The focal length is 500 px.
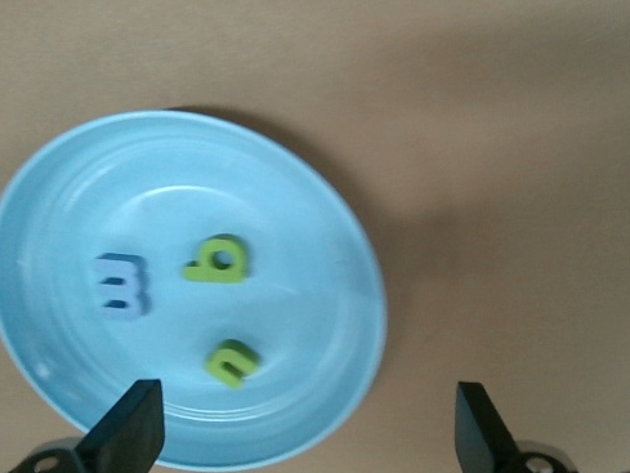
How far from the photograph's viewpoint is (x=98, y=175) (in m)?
0.251

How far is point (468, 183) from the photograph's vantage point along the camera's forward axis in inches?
9.33

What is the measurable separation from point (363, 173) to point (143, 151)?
0.351 feet

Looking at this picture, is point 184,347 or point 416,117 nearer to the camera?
point 416,117

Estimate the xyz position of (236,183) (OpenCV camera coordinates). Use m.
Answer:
(-0.038, -0.026, 0.247)

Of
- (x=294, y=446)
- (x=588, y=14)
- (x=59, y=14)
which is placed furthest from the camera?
(x=294, y=446)

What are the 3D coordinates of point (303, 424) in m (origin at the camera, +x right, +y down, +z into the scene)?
(-0.006, 0.102, 0.274)

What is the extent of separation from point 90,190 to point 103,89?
0.050 meters

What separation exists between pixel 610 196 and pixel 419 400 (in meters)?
0.149

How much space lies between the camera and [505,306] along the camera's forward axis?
0.257 metres

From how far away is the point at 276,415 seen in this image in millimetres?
284

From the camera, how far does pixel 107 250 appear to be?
26.9cm

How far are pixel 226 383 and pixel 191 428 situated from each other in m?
0.039

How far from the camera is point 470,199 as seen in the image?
239 mm

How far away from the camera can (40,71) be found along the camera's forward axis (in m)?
0.243

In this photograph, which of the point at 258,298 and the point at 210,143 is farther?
the point at 258,298

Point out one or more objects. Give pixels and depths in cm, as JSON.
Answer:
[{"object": "sky blue plate", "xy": [312, 333], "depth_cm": 27.1}, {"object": "blue letter", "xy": [121, 282], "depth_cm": 26.9}]

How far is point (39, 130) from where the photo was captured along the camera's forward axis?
25.4 centimetres
